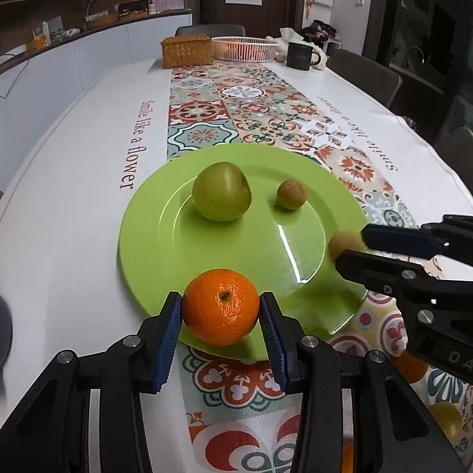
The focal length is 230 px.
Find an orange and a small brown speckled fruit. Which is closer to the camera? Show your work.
Orange: pixel (221, 306), depth ≈ 10.0 cm
Small brown speckled fruit: pixel (342, 242), depth ≈ 13.3 cm
Compare the depths: 10.0 < 13.3
Closer: orange
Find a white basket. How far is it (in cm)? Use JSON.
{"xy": [244, 47], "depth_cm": 56.2}
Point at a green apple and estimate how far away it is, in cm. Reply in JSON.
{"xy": [221, 191], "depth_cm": 17.1}
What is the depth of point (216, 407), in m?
0.123
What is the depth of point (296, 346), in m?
0.076
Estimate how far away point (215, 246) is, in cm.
18.9
